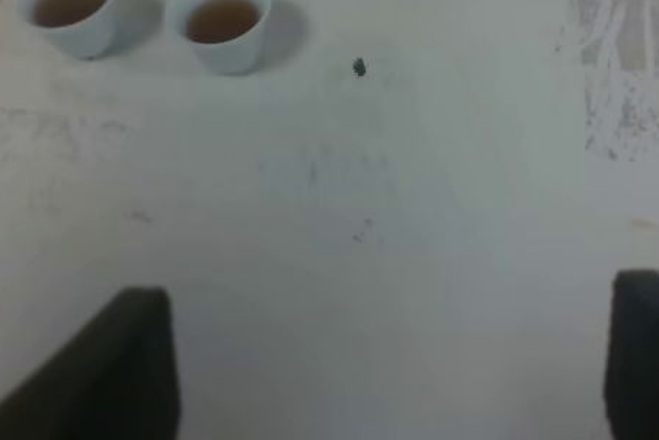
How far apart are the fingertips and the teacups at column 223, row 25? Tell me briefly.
37.8 cm.
